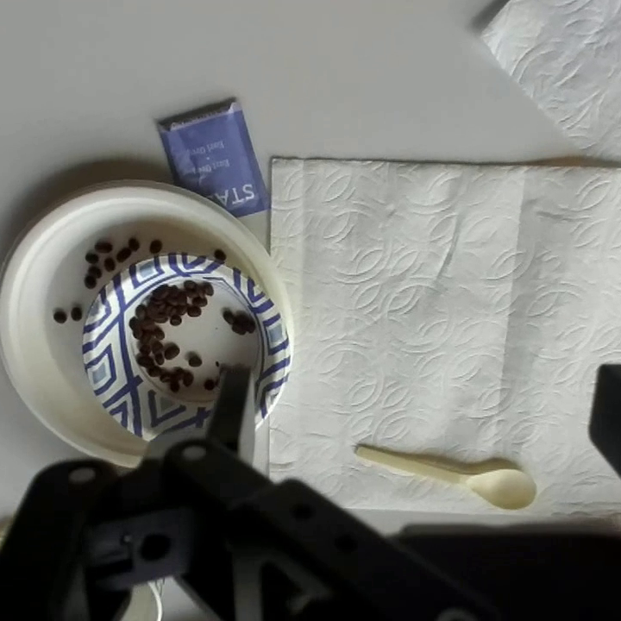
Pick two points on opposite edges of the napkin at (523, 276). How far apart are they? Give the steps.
Actual size ≈ 22.8 cm
Edges: (518, 462), (526, 166)
Apparent size = sqrt((526 - 518)^2 + (462 - 166)^2) = 296 px
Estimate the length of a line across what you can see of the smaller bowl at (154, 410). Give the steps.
Actual size ≈ 15.1 cm
Edges: (82, 356), (286, 329)
Apparent size = sqrt((286 - 82)^2 + (356 - 329)^2) = 206 px
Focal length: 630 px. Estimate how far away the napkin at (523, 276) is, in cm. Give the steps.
Distance from the camera = focal length * actual size / apparent size = 630 * 22.8 / 296 = 48.5 cm
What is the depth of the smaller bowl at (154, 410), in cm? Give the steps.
Distance from the camera = focal length * actual size / apparent size = 630 * 15.1 / 206 = 46.2 cm
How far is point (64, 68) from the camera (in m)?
0.440
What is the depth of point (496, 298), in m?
0.469
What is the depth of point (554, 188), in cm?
44.7
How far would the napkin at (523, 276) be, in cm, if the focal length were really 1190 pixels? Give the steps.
Distance from the camera = focal length * actual size / apparent size = 1190 * 22.8 / 296 = 91.7 cm
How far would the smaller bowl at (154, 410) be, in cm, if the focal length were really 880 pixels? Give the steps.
Distance from the camera = focal length * actual size / apparent size = 880 * 15.1 / 206 = 64.5 cm
